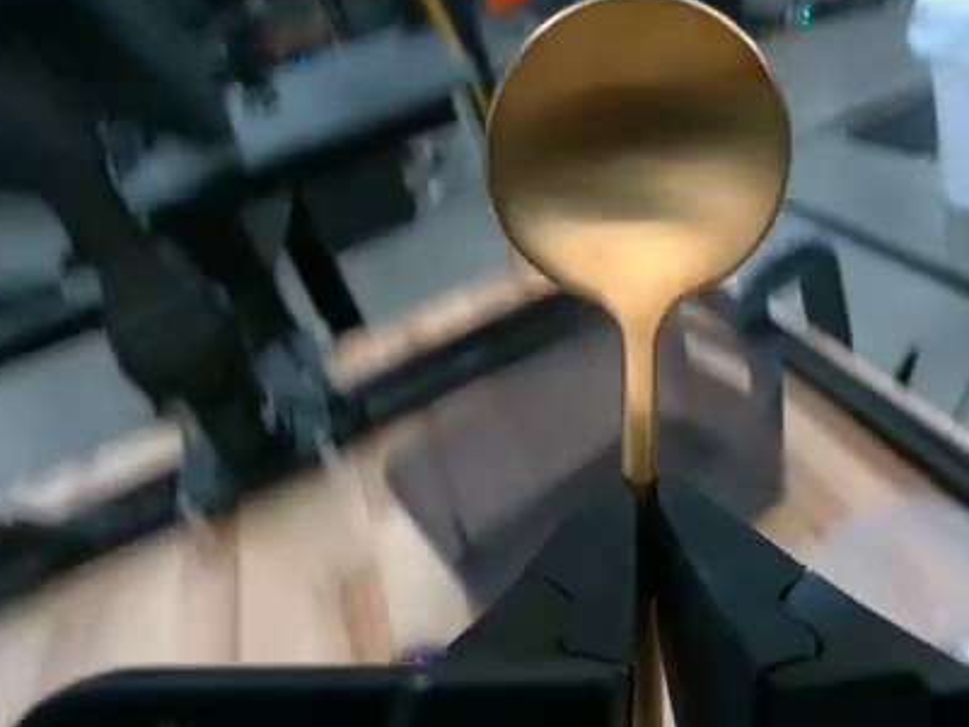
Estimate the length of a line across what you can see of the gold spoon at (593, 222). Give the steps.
Real size ≈ 3.4 cm
Endpoints: (488, 178), (721, 276)
Apparent size = √((721 − 488)² + (276 − 178)²) = 253 px
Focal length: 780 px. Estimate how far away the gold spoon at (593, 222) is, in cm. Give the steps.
Depth = focal length × real size / apparent size = 780 × 3.4 / 253 = 10.5 cm
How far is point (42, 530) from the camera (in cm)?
55.6
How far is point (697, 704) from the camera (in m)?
0.082
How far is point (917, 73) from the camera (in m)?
3.265
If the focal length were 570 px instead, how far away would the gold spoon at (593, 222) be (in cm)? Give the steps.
Depth = focal length × real size / apparent size = 570 × 3.4 / 253 = 7.7 cm
